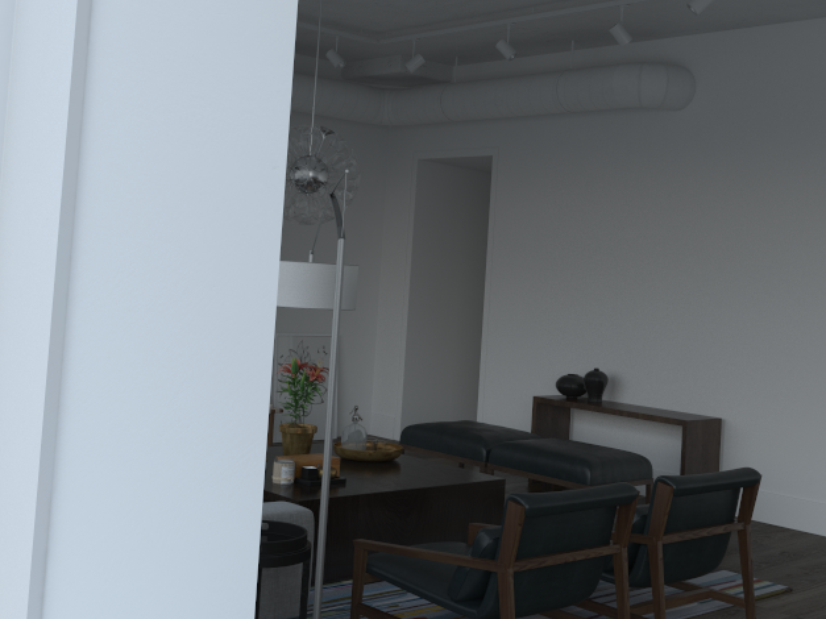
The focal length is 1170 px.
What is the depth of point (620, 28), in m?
7.027
